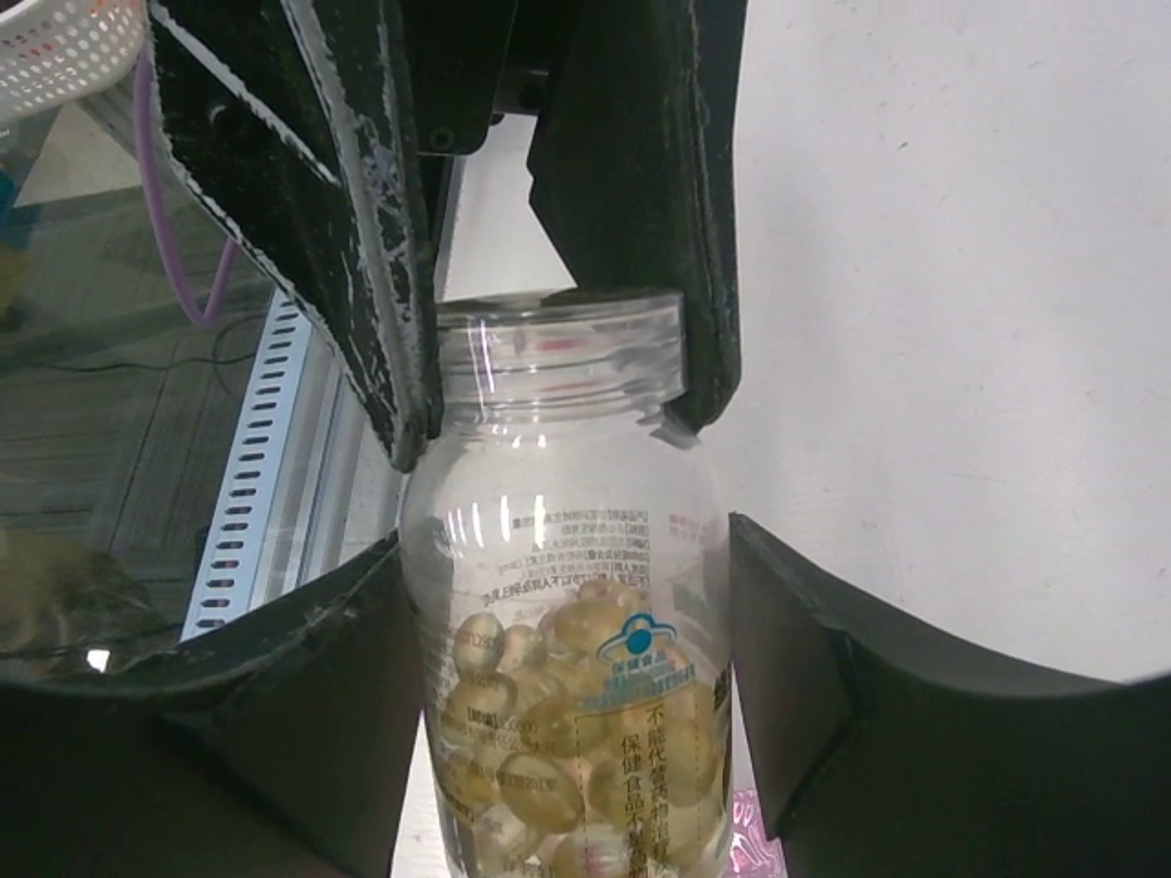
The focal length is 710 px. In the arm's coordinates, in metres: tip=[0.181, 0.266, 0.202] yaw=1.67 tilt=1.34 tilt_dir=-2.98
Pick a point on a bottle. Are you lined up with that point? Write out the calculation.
Bottle: pixel (562, 522)
Going straight down, the gripper lands at: (581, 528)
Error right in the image ≈ 0.011 m, after correcting for the viewing angle (in raw pixels, the point is left of the landing spot)
Error up in the image ≈ -0.018 m
Image right, in the arm's axes = (cos(yaw), sin(yaw)) = (cos(1.67), sin(1.67)) = (-0.099, 0.995)
Image up, in the arm's axes = (-sin(yaw), cos(yaw)) = (-0.995, -0.099)
Move = error right × image right + error up × image up = 0.011 × (-0.099, 0.995) + (-0.018) × (-0.995, -0.099) = (0.017, 0.013) m
Target = tip + move = (0.181, 0.266) + (0.017, 0.013) = (0.198, 0.279) m
Length of the move = √(0.017² + 0.013²) = 0.021 m
Lined up (within 0.02 m)? 0.021 ≥ 0.02, so no
